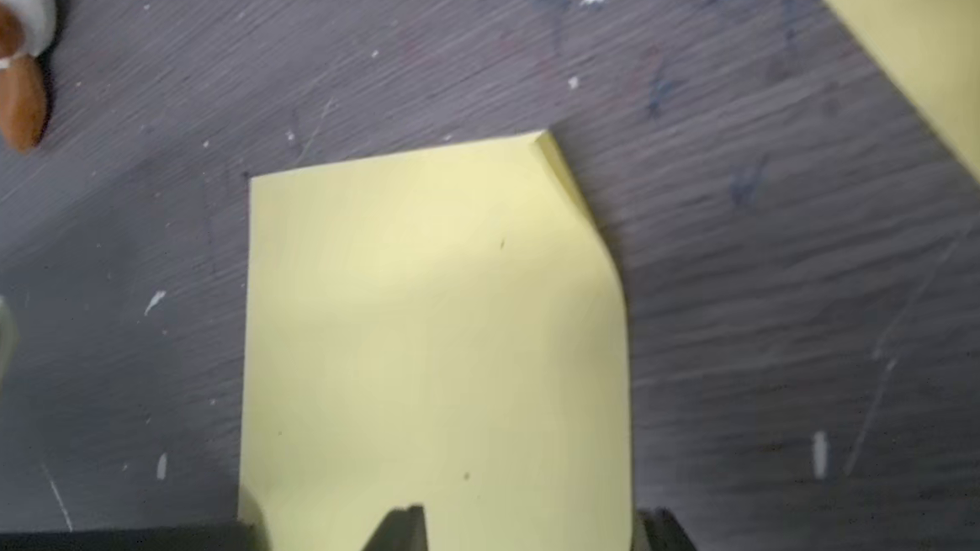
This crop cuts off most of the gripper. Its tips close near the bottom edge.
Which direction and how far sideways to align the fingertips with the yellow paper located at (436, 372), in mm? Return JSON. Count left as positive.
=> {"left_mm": 32}
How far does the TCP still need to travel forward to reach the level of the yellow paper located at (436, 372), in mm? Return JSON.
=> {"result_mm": 64}
